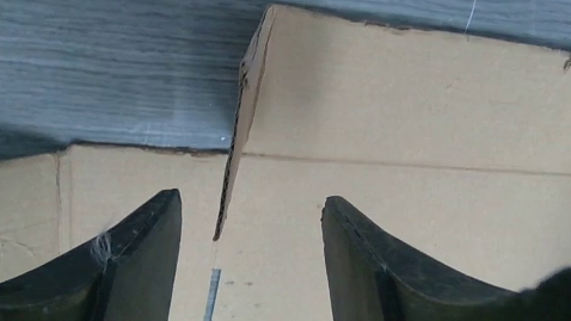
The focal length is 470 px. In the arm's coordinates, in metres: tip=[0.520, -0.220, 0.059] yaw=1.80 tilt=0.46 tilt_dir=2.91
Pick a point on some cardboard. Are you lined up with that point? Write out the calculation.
Cardboard: at (483, 148)
Where the gripper would land: (227, 144)
Error right in the image ≈ 0.115 m
Error up in the image ≈ -0.012 m
Image right, in the arm's axes = (cos(yaw), sin(yaw)) = (cos(1.80), sin(1.80)) = (-0.227, 0.974)
Image up, in the arm's axes = (-sin(yaw), cos(yaw)) = (-0.974, -0.227)
Move = error right × image right + error up × image up = 0.115 × (-0.227, 0.974) + (-0.012) × (-0.974, -0.227) = (-0.014, 0.115) m
Target = tip + move = (0.520, -0.220) + (-0.014, 0.115) = (0.506, -0.105) m
Distance to move = √((-0.014)² + 0.115²) = 0.116 m
Lined up (within 0.02 m)? 0.116 ≥ 0.02, so no
